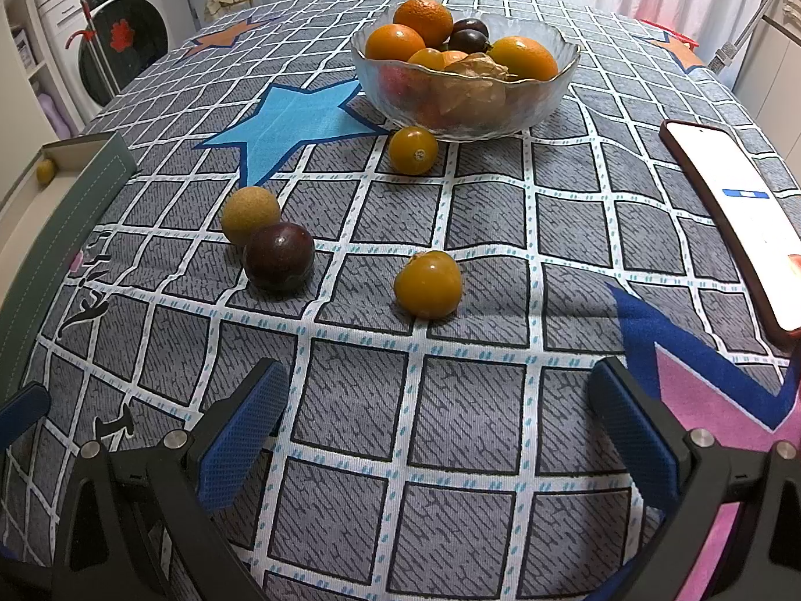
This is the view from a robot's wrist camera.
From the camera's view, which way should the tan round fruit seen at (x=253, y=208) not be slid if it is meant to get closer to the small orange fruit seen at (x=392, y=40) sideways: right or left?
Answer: left
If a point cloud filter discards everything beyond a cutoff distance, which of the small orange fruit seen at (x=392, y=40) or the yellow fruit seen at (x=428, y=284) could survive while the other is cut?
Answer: the yellow fruit
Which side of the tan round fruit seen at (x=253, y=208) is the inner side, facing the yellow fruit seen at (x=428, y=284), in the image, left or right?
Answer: right
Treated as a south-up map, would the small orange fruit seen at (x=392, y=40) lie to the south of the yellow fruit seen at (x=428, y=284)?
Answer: yes
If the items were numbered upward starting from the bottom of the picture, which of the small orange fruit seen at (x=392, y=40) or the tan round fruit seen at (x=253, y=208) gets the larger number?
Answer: the small orange fruit
